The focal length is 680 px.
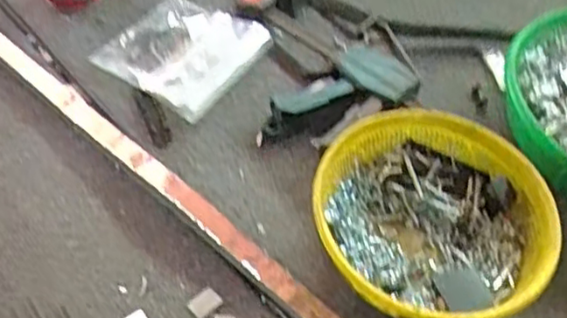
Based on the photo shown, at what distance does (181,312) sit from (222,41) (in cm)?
27.7

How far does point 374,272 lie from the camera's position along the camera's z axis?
1.798ft

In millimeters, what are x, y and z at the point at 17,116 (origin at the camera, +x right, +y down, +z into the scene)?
(-254, -41, 641)

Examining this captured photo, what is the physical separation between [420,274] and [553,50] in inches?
10.46

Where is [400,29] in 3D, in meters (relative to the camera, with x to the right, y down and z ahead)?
(0.126, -0.140, 0.743)

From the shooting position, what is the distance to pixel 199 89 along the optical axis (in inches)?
26.13

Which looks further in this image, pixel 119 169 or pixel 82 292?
pixel 119 169

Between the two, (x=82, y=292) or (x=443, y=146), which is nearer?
(x=82, y=292)

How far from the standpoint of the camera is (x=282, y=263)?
0.573m

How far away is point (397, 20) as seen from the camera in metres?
0.743

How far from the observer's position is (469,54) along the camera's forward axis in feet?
2.443

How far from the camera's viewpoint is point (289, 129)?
63.1 cm

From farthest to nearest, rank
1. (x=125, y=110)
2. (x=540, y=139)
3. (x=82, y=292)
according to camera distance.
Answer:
(x=125, y=110) → (x=540, y=139) → (x=82, y=292)

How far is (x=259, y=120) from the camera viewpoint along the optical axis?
639 millimetres

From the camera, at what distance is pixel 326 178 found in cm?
55.2

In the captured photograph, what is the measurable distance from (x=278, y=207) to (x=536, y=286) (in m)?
0.213

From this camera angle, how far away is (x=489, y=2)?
807mm

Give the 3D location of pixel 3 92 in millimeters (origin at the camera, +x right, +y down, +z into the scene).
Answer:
(-275, -66, 660)

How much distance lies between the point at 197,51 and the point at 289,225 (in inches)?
7.97

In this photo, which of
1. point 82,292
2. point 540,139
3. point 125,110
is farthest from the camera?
point 125,110

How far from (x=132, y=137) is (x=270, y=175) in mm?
136

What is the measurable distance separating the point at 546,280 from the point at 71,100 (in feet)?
1.434
